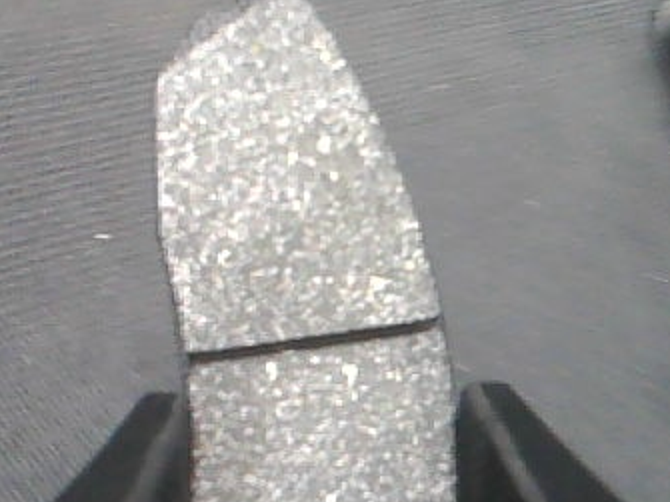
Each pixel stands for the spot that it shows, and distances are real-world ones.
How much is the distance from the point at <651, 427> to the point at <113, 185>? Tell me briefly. Around 6.5 inches, point to point.
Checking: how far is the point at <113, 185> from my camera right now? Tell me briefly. About 9.4 inches from the camera.
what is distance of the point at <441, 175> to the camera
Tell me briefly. About 10.8 inches from the camera.
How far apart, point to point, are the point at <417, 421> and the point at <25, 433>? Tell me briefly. 4.9 inches or so.
